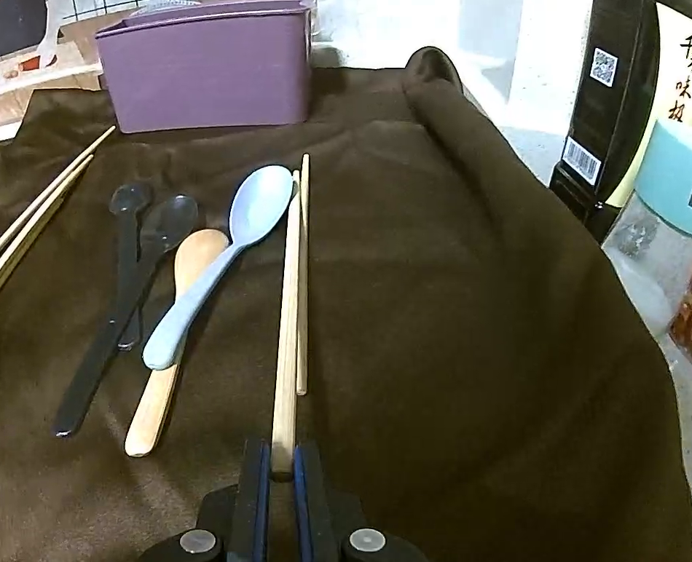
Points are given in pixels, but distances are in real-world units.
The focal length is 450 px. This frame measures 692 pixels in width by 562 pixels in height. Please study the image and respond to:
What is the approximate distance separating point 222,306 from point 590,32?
27.2cm

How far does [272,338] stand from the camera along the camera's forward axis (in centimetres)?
19.7

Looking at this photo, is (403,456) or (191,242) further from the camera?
(191,242)

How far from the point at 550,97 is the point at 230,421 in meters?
0.309

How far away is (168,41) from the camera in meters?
0.310

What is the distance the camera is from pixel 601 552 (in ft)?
0.374

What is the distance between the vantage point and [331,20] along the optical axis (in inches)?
17.02

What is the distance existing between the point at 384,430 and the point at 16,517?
0.152 metres

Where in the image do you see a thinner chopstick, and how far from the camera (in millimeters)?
(303,272), 227 millimeters

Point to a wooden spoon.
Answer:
(155, 410)

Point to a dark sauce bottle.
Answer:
(640, 61)

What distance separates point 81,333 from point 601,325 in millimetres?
244

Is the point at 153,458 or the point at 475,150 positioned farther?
the point at 475,150

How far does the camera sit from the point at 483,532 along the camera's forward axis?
0.132 metres

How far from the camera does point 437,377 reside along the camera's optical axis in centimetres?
18.6

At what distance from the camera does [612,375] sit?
0.157m

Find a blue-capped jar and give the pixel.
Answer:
(677, 199)

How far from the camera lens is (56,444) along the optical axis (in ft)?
0.482

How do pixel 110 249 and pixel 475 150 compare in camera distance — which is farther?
pixel 475 150

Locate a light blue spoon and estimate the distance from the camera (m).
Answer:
(259, 206), 0.261 m

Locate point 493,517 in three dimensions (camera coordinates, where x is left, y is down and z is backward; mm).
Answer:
(-55, 80, -136)

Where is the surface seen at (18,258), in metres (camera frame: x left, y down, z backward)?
(0.213, -0.022, -0.239)
